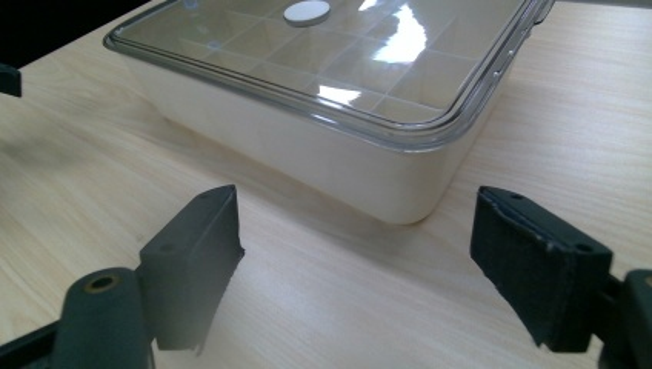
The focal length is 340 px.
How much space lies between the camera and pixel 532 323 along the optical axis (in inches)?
2.98

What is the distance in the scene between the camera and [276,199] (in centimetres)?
24.3

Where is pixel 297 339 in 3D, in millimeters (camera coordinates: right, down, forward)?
(-15, 82, 177)

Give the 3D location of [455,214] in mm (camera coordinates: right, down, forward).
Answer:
(84, 20, 216)

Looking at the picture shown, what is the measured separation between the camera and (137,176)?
0.918 ft

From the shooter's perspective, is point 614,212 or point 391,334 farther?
point 614,212

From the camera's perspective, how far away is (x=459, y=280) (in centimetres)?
18.7

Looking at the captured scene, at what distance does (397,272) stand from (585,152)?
16.6 cm

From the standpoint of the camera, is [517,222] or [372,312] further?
[372,312]

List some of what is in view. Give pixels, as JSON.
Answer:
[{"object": "clear lid", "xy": [323, 53]}]

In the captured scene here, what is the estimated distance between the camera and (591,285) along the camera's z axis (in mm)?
65

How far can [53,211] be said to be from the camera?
0.267 metres

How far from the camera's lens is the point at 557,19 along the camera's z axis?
13.91 inches

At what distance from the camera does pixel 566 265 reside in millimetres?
65

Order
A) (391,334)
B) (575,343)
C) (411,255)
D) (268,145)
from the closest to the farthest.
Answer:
(575,343) → (391,334) → (411,255) → (268,145)

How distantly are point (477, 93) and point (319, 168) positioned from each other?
0.097 metres

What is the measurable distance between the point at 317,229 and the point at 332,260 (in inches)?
0.98
